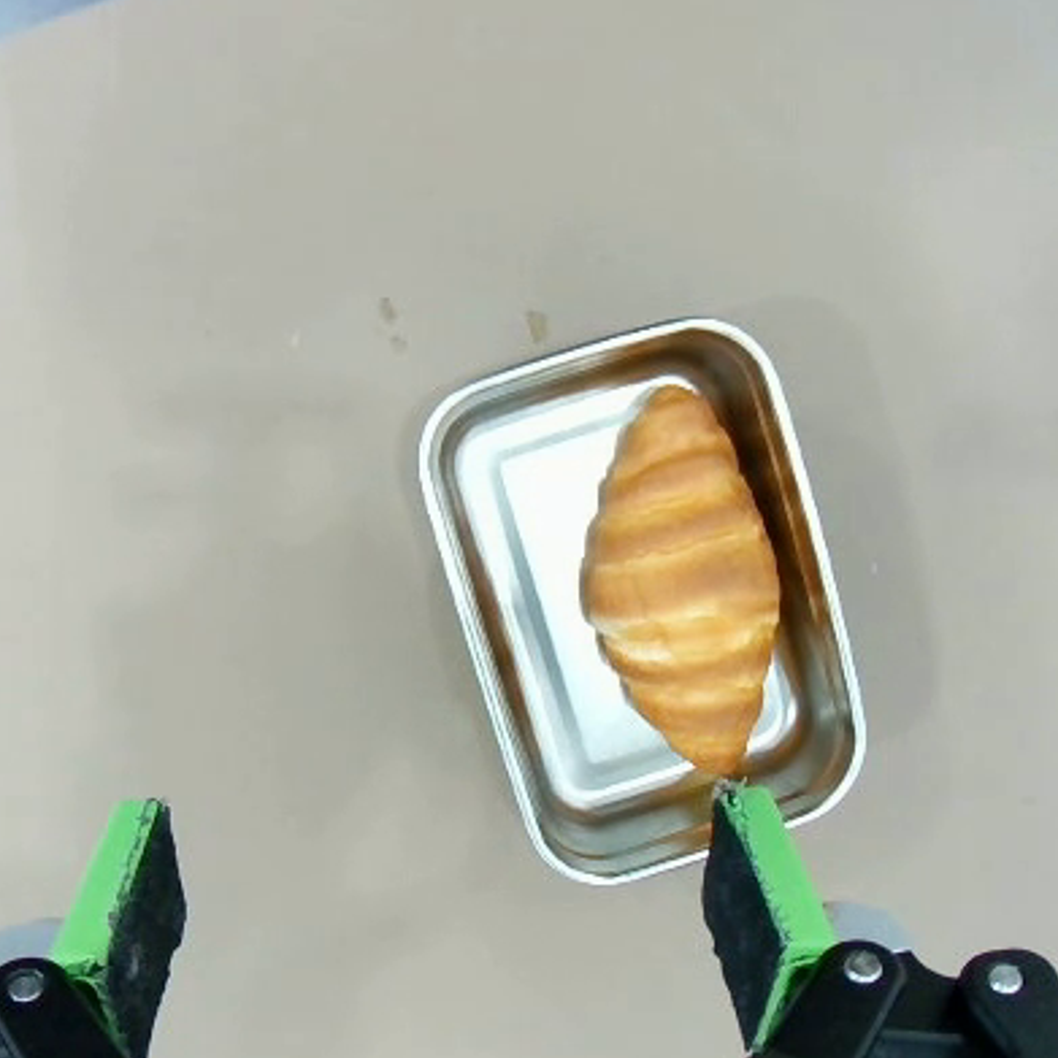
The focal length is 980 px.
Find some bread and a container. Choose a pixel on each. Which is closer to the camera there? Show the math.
Bread: at (677, 577), depth ≈ 33.1 cm
Container: at (515, 453), depth ≈ 36.9 cm
Comparison: 33.1 < 36.9
Answer: bread
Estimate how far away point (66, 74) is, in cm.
37.0
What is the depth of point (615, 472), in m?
0.355
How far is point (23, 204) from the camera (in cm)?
37.6
